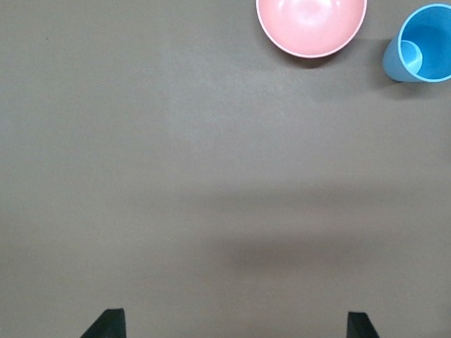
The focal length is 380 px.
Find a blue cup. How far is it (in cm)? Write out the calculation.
Position in the image: (432, 49)
Edges: (428, 5), (428, 82)
Apparent span = 82 - 5 = 77 px
True span: about 9.3 cm
Distance = focal length * true span / apparent span = 380 * 9.3 / 77 = 45.9 cm
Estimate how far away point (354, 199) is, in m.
0.544
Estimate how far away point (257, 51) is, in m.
0.518
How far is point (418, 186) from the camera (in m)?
0.541
